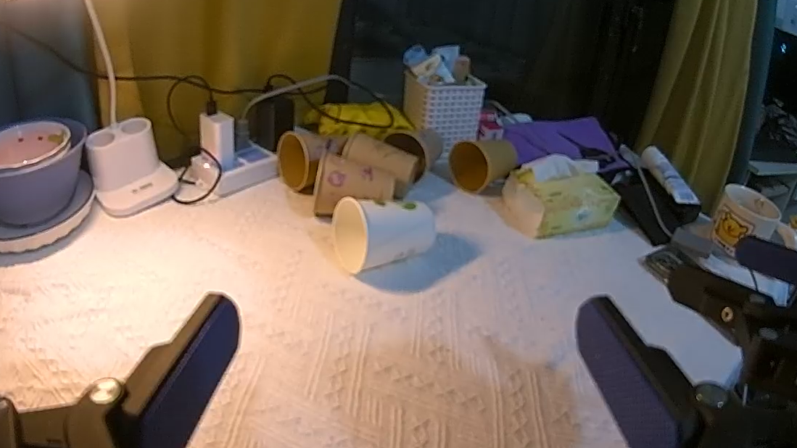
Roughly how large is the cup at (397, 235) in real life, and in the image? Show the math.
Real size ≈ 9.8 cm
Edges: (333, 235), (435, 235)
Apparent size = 435 − 333 = 102 px
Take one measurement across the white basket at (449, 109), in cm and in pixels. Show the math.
Real size ≈ 11.3 cm
Edges: (404, 111), (479, 117)
Apparent size = √((479 − 404)² + (117 − 111)²) = 75 px
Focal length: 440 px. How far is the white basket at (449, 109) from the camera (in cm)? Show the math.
Distance = focal length × real size / apparent size = 440 × 11.3 / 75 = 66.3 cm
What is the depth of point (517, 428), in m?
0.274
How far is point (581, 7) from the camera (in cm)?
109.1
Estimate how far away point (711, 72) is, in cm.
93.3
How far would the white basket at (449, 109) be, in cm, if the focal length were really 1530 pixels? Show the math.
Distance = focal length × real size / apparent size = 1530 × 11.3 / 75 = 230.5 cm
